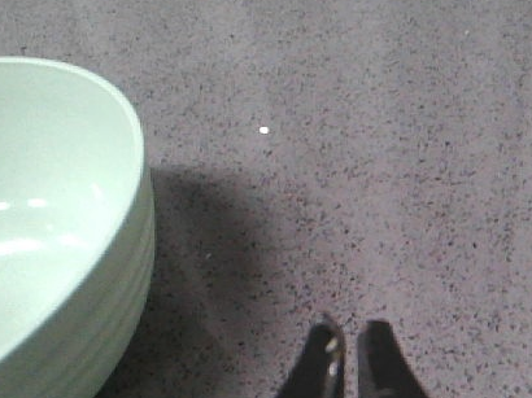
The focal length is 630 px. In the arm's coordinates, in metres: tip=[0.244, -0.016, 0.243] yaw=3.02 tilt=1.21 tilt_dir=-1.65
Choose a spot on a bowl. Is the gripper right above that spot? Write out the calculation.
Bowl: pixel (39, 192)
Spot straight below the gripper: below the image
Gap right in the image: about -0.157 m
Gap up in the image: about 0.173 m
Image right, in the arm's axes = (cos(yaw), sin(yaw)) = (cos(3.02), sin(3.02)) = (-0.993, 0.121)
Image up, in the arm's axes = (-sin(yaw), cos(yaw)) = (-0.121, -0.993)
Move = gap right * image right + gap up * image up = -0.157 * (-0.993, 0.121) + 0.173 * (-0.121, -0.993) = (0.135, -0.191) m
New position = tip + move = (0.244, -0.016) + (0.135, -0.191) = (0.379, -0.207) m
Distance to move = sqrt(0.135^2 + (-0.191)^2) = 0.234 m
Lined up (within 0.02 m)? 0.234 >= 0.02, so no
